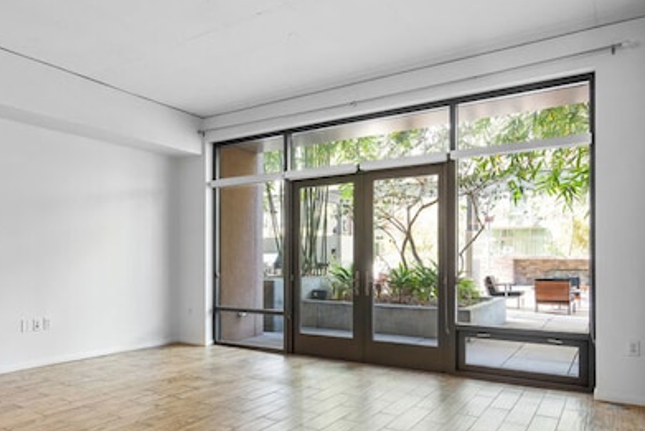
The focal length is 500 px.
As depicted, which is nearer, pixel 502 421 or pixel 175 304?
pixel 502 421

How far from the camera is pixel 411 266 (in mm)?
5708

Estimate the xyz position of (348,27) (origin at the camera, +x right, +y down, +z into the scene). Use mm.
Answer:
(206, -1655, 4615)

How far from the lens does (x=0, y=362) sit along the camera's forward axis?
4.91 m

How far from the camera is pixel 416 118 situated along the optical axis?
5.89m

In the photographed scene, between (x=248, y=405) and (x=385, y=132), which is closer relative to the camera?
(x=248, y=405)

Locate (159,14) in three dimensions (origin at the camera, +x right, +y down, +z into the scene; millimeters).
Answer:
(-1390, -1683, 4187)

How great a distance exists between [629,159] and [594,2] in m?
1.32

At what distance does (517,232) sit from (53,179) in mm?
5174

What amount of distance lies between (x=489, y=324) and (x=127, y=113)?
4.81 metres

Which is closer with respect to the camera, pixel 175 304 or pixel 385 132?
pixel 385 132

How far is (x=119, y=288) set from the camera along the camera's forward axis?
20.8 feet

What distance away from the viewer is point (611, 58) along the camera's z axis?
15.6ft

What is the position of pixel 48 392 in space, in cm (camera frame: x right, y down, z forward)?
(-256, 165, 428)

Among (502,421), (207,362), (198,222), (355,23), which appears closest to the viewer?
(502,421)

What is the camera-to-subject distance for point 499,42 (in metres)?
5.07

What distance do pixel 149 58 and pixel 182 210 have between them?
2744mm

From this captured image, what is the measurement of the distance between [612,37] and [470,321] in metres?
2.87

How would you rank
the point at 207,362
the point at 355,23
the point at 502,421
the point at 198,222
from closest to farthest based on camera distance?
the point at 502,421, the point at 355,23, the point at 207,362, the point at 198,222

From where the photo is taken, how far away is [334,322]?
244 inches

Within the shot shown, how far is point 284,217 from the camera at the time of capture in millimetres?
6617

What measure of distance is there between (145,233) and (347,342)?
3.19m

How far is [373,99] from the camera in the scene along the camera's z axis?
589 centimetres
